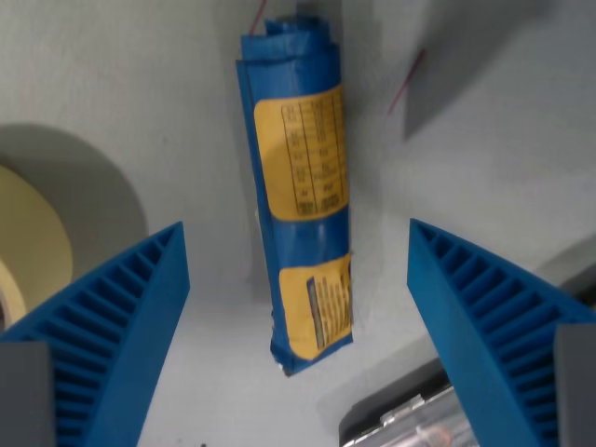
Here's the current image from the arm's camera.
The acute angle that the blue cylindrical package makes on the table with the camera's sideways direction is 85 degrees.
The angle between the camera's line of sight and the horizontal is 65 degrees.
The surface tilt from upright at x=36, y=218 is 1 degree.
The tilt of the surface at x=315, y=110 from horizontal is 15 degrees.
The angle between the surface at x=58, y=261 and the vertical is 1 degree.
